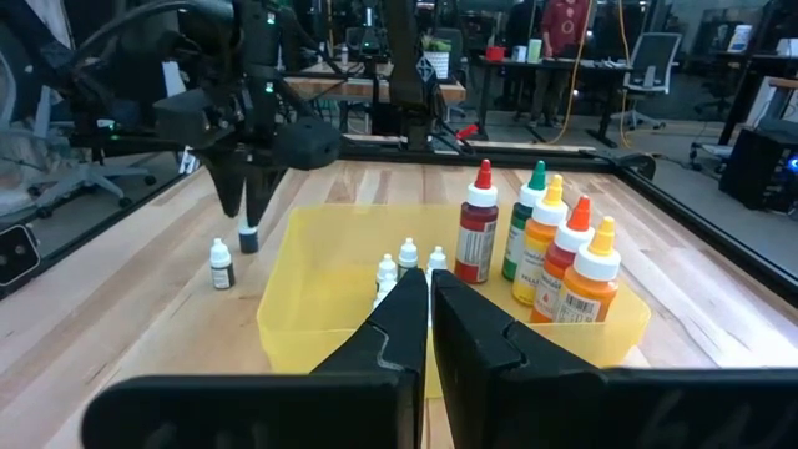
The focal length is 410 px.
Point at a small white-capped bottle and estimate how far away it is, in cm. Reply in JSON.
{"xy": [222, 275], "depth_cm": 37.1}
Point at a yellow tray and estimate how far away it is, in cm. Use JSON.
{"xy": [314, 309], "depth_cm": 35.6}
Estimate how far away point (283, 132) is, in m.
0.356
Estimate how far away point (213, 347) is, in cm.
31.0
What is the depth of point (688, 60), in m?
4.159
